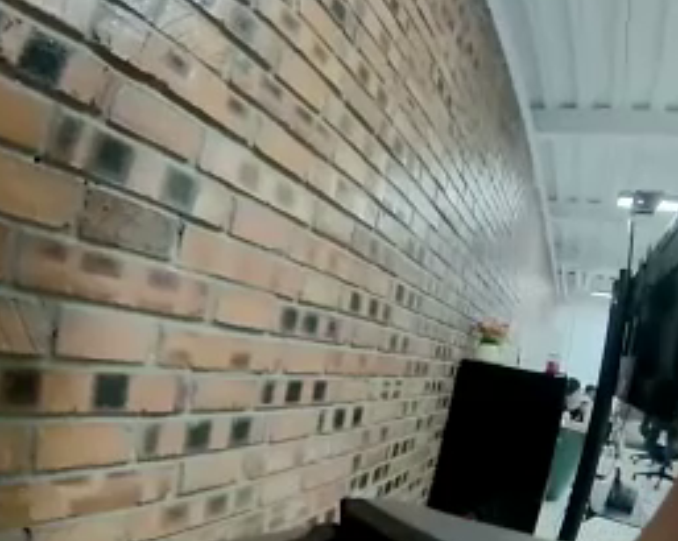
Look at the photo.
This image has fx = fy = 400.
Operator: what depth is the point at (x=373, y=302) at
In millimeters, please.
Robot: I'd estimate 879 mm.
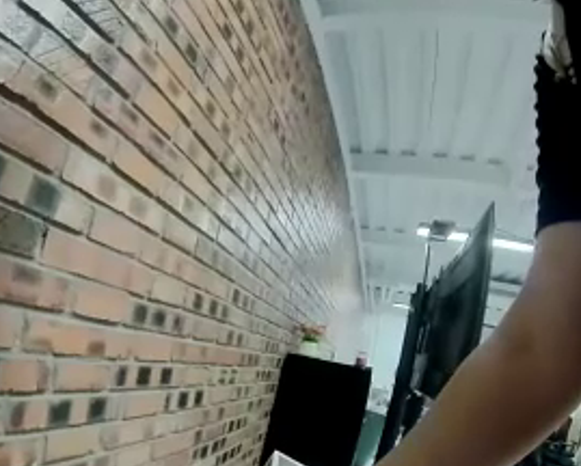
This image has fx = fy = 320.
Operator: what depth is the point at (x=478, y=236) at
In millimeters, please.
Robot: I'd estimate 1260 mm.
